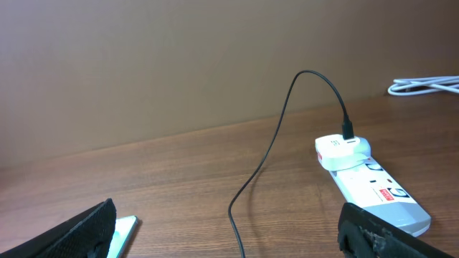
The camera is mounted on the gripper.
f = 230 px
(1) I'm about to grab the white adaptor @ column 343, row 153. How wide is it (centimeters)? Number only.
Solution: 5
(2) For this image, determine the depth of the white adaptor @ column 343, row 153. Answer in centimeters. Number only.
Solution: 32
